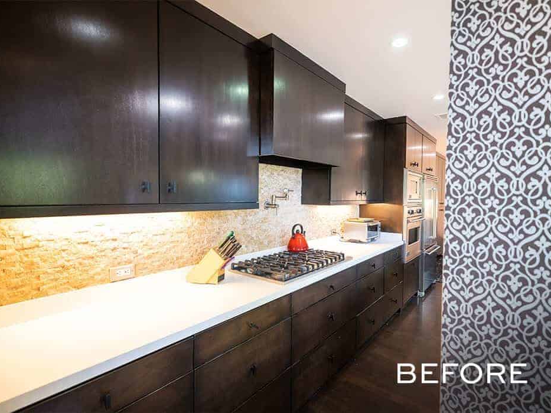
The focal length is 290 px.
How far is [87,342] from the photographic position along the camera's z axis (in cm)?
104

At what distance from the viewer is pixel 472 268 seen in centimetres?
94

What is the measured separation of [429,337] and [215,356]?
8.37ft

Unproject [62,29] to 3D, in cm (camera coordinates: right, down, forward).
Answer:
(-79, -66, 108)

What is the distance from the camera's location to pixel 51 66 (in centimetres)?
105

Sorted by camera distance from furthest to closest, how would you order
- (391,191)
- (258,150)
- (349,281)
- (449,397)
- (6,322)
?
(391,191) → (349,281) → (258,150) → (6,322) → (449,397)

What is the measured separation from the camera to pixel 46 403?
823mm

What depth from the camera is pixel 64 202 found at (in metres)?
1.09

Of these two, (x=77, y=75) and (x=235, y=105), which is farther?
(x=235, y=105)

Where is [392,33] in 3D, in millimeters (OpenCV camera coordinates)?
(743, -1101, 1826)

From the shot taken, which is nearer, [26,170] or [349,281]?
[26,170]

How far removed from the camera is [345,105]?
9.87 feet

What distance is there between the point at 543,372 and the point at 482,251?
0.38m

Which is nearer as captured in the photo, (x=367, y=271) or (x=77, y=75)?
(x=77, y=75)

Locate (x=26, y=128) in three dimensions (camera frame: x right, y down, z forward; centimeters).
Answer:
(-86, -27, 100)

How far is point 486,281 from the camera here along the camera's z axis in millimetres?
920

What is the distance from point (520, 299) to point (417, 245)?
10.9 feet

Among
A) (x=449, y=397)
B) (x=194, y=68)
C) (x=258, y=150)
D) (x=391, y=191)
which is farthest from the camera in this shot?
(x=391, y=191)

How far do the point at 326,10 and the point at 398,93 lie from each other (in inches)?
60.3

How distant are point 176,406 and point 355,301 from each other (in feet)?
5.59

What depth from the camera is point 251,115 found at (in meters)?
1.89

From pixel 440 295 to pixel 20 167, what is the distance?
15.5 ft

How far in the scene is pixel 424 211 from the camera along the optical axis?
13.7 feet
